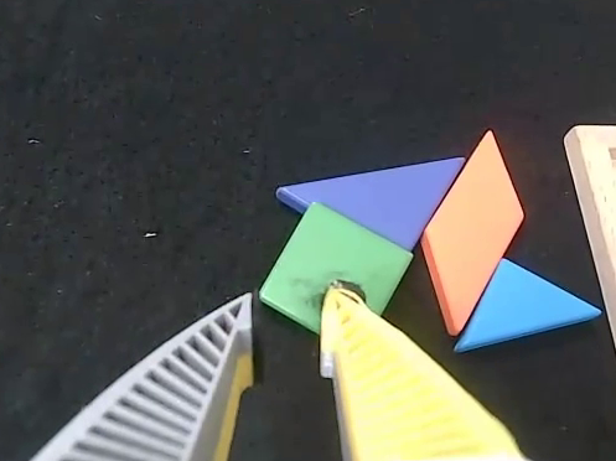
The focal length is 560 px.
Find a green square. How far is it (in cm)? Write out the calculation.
Position in the image: (338, 276)
Edges: (306, 327), (363, 227)
Span in pixels = √((363 − 306)² + (327 − 227)²) = 115 px
Physical span ≈ 3.4 cm
Distance from the camera = focal length × physical span ÷ span in pixels = 560 × 3.4 ÷ 115 = 16.6 cm
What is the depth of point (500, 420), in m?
0.163
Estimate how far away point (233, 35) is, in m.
0.215
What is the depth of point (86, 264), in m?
0.174
